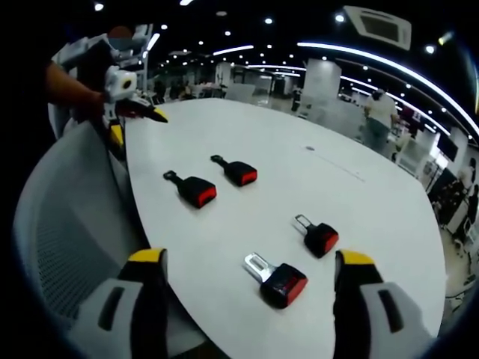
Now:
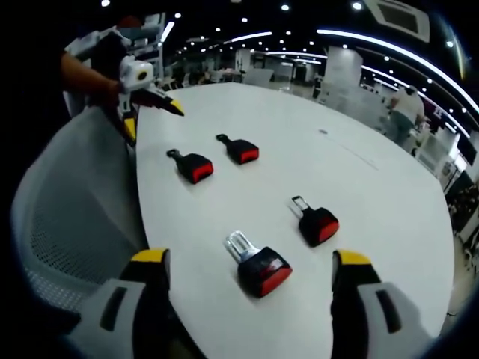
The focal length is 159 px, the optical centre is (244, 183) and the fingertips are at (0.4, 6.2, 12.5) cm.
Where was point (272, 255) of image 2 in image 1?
[290, 270]
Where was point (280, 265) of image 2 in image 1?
[298, 277]
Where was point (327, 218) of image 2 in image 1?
[328, 231]
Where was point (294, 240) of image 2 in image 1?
[302, 254]
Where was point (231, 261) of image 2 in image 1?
[252, 280]
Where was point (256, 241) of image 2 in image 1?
[270, 259]
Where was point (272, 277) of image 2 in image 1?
[293, 289]
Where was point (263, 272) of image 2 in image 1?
[285, 286]
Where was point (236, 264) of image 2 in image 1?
[257, 282]
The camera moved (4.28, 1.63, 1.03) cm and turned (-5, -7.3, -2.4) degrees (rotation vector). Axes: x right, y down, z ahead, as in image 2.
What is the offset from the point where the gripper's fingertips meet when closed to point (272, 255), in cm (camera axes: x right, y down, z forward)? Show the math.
Match in image 1: (290, 270)
Lens distortion: too large to triangulate
Depth: about 15.8 cm
Right of the camera: about 3.0 cm
Down from the camera: about 7.8 cm
From the fingertips = (right, down, depth) - fingertips = (3.0, 7.8, 15.8) - (0.4, 6.2, 12.5) = (2.6, 1.6, 3.3) cm
Between the fingers? no
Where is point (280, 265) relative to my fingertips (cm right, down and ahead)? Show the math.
Match in image 1: (298, 277)
Lens distortion: too large to triangulate
Depth: about 14.8 cm
Right of the camera: about 3.7 cm
Down from the camera: about 8.5 cm
From the fingertips = (right, down, depth) - fingertips = (3.7, 8.5, 14.8) - (0.4, 6.2, 12.5) = (3.3, 2.3, 2.3) cm
Between the fingers? no
